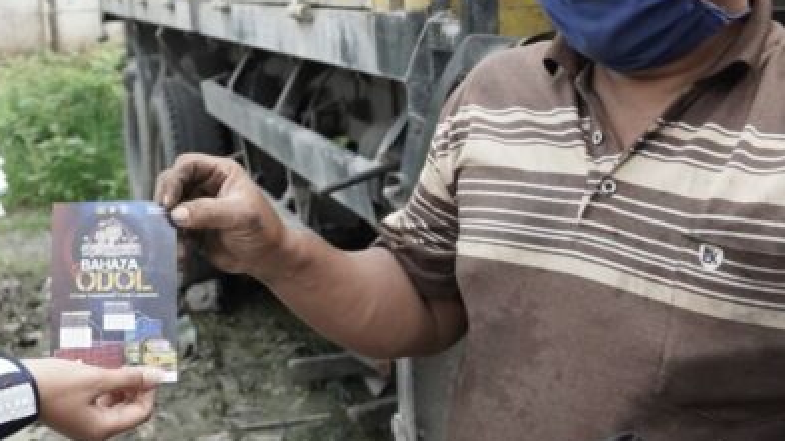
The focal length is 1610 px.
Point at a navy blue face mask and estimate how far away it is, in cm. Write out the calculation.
Location: (635, 5)
Edges: (551, 19), (747, 9)
Size in pixels = √((747 - 551)² + (19 - 9)²) = 196 px
Actual size ≈ 16.8 cm
Depth = focal length × actual size / size in pixels = 1610 × 16.8 / 196 = 138.0 cm
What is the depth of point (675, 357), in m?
1.285
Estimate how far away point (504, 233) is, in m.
1.405
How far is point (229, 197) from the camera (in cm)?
156.4
